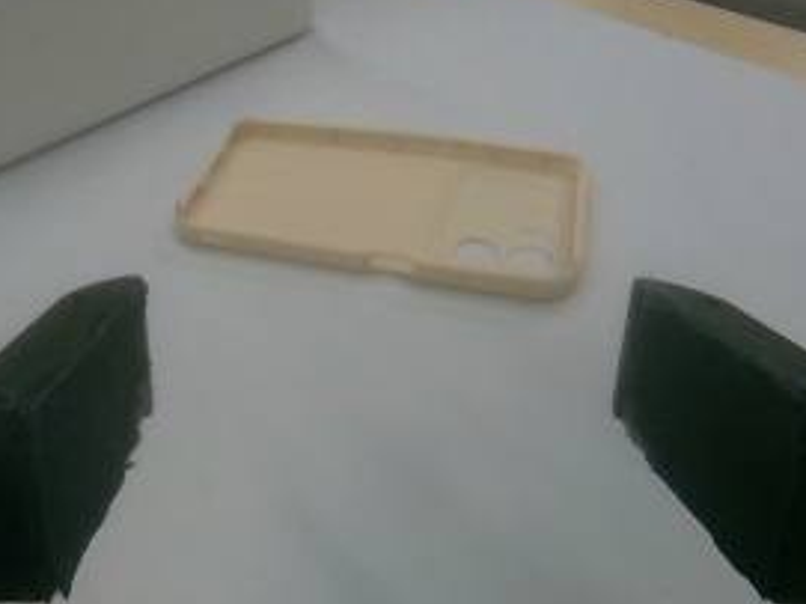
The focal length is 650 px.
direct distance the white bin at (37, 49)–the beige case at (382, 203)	6.9 inches
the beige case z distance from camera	11.2 inches
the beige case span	6.7 inches
